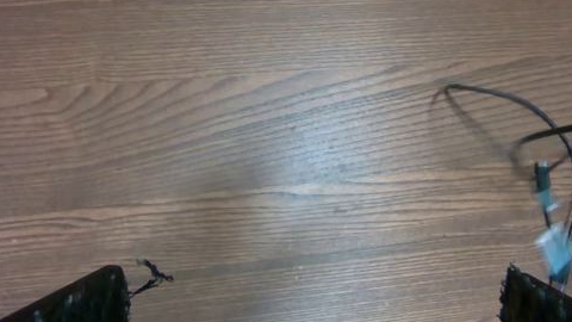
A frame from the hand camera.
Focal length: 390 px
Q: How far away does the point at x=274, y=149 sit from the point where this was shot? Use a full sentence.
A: The range from the camera to the point at x=274, y=149 is 40.9 cm.
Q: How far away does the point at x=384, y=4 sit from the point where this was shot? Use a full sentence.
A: The range from the camera to the point at x=384, y=4 is 42.8 cm.
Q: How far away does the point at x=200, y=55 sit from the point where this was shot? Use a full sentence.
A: The range from the camera to the point at x=200, y=55 is 41.5 cm.
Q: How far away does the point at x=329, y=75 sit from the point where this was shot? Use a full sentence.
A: The range from the camera to the point at x=329, y=75 is 41.8 cm.
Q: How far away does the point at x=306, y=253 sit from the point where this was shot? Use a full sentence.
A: The range from the camera to the point at x=306, y=253 is 40.2 cm.
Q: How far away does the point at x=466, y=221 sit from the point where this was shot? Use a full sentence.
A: The range from the camera to the point at x=466, y=221 is 41.0 cm.
